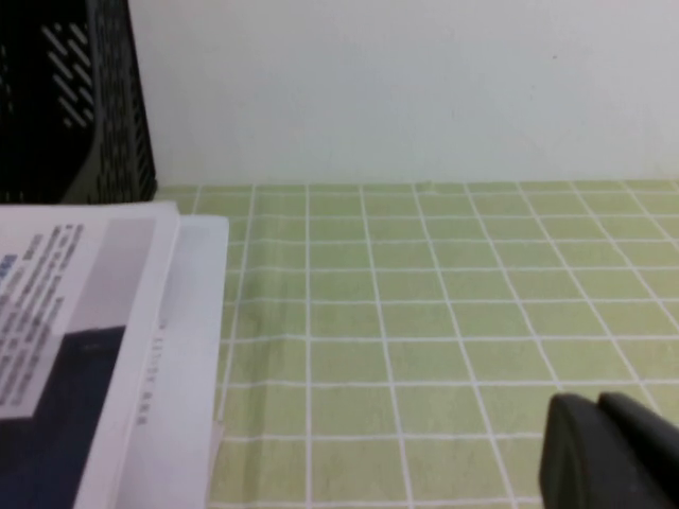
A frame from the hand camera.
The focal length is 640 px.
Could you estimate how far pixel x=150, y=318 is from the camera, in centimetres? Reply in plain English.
Pixel x=150, y=318 appears at a camera distance of 20.5 cm.
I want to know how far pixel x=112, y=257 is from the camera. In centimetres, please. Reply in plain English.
From the lens, pixel x=112, y=257 is about 23.3 cm away.
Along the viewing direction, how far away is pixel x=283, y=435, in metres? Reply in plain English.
The z-distance from the camera to pixel x=283, y=435 is 0.328 m.
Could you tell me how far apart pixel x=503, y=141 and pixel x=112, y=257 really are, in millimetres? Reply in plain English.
The real-world distance between pixel x=503, y=141 and pixel x=112, y=257 is approximately 395 mm.
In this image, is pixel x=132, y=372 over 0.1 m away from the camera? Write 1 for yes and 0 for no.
1
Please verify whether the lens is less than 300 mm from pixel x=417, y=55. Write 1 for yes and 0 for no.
0
